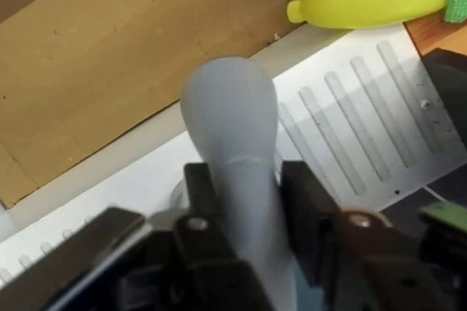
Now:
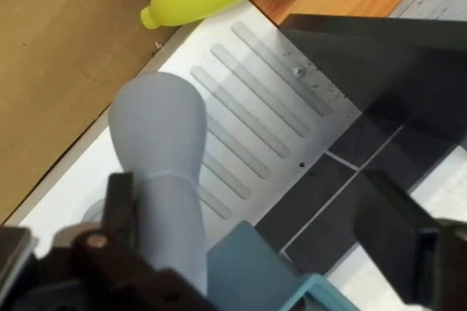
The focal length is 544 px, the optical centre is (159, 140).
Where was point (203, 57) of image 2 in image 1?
[341, 65]
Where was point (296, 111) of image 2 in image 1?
[410, 141]
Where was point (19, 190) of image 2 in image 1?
[103, 136]
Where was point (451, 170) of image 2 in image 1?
out of view
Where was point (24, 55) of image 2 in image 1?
[149, 10]
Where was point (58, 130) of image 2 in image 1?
[158, 90]
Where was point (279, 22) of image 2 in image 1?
[424, 52]
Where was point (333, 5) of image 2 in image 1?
out of view
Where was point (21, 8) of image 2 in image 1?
out of view
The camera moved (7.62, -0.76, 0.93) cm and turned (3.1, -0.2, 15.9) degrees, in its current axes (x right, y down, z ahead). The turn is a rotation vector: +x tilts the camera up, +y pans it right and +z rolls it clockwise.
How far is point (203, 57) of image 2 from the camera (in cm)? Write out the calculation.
In image 1: (341, 65)
Lens distortion: small
Without the rotation = (341, 65) rotated by (-3.1, 0.2, -15.9) degrees = (318, 48)
Disparity in x = 318 − 203 = 115 px
Pixels from centre = 318 − 159 = 159 px
Depth = (focal length × move right − pixels from centre × move ahead) ÷ disparity = (544 × 7.62 − 159 × 0.93) ÷ 115 = (4145.28 − 147.87) ÷ 115 = 3997.41 ÷ 115 = 34.8 cm
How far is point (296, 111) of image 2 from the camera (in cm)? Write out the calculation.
In image 1: (410, 141)
Lens distortion: small
Without the rotation = (410, 141) rotated by (-3.1, 0.2, -15.9) degrees = (407, 101)
Disparity in x = 407 − 296 = 111 px
Pixels from centre = 407 − 159 = 248 px
Depth = (focal length × move right − pixels from centre × move ahead) ÷ disparity = (544 × 7.62 − 248 × 0.93) ÷ 111 = (4145.28 − 230.64) ÷ 111 = 3914.64 ÷ 111 = 35.3 cm
